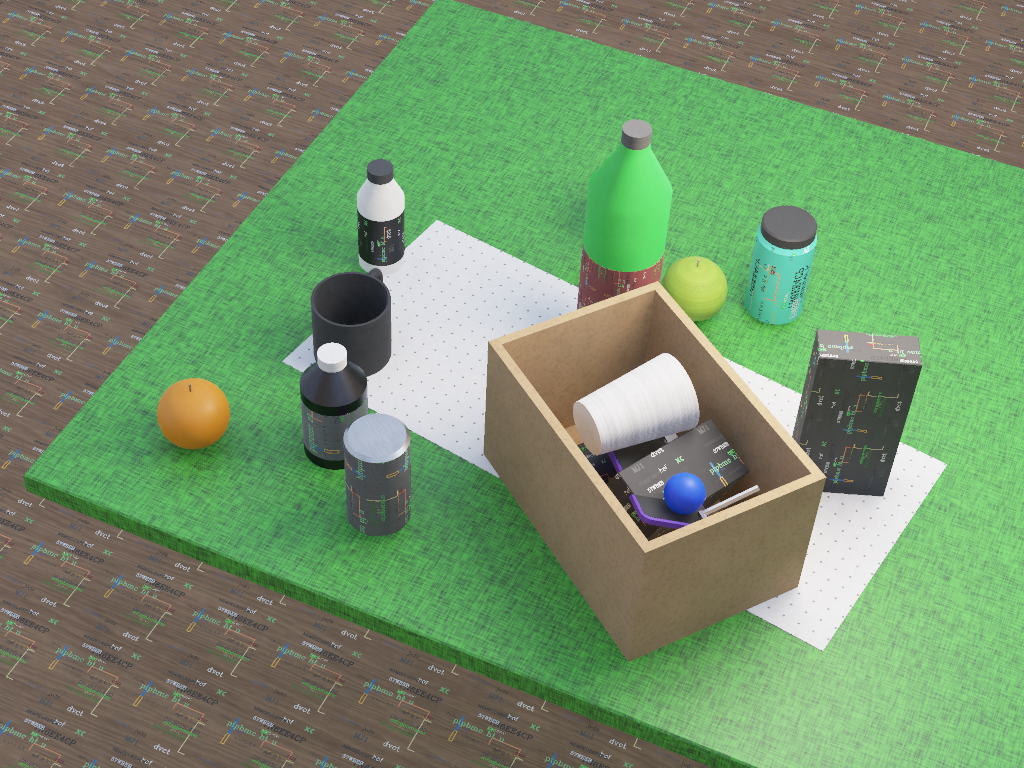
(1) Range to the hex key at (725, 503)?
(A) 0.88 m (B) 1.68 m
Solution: (B)
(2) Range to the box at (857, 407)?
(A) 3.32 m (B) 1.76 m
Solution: (B)
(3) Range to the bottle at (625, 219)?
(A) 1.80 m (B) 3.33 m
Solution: (A)
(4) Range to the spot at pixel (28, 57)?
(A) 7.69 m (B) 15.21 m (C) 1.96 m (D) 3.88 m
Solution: (D)
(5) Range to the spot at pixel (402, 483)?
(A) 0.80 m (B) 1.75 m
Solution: (B)
